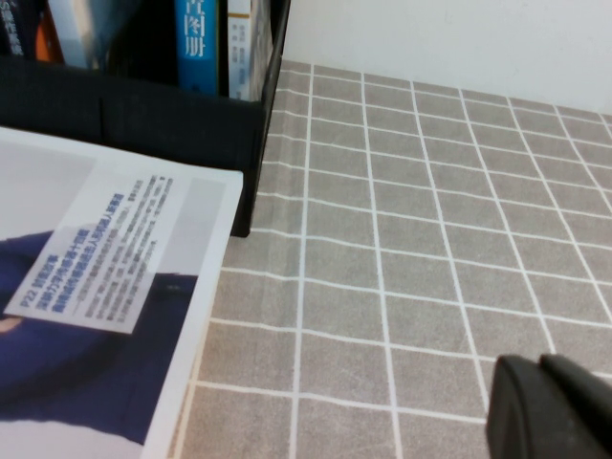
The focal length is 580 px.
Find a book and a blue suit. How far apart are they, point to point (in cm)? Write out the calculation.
Book: at (196, 14), depth ≈ 32.4 cm
Blue suit: at (97, 380), depth ≈ 22.1 cm
Gap in the image plane ≈ 17.9 cm
Depth gap = 32.4 - 22.1 = 10.3 cm
Distance = sqrt(gap in the image plane^2 + depth gap^2) = sqrt(17.9^2 + 10.3^2) = 20.7 cm
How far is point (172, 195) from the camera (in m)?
0.307
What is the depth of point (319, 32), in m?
0.556
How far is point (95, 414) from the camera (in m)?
0.210
